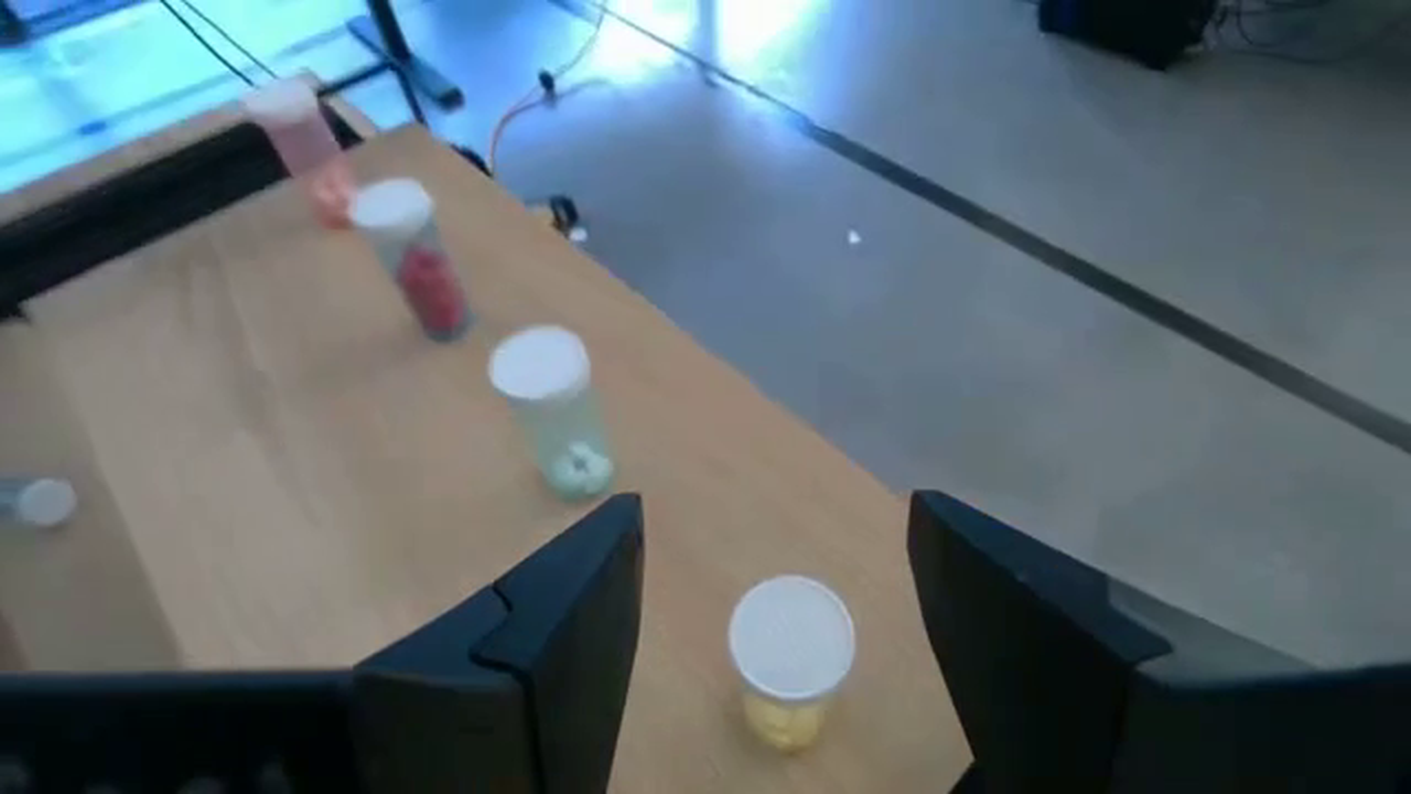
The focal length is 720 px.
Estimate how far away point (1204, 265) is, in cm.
165.5
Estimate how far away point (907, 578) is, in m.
0.219
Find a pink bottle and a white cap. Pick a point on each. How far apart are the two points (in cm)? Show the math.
Pink bottle: at (281, 106), depth ≈ 28.8 cm
White cap: at (790, 620), depth ≈ 14.9 cm
Gap across the image ≈ 25.4 cm
Depth gap = 28.8 - 14.9 = 13.9 cm
Total distance = sqrt(gap across the image^2 + depth gap^2) = sqrt(25.4^2 + 13.9^2) = 29.0 cm
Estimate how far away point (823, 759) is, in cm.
19.0
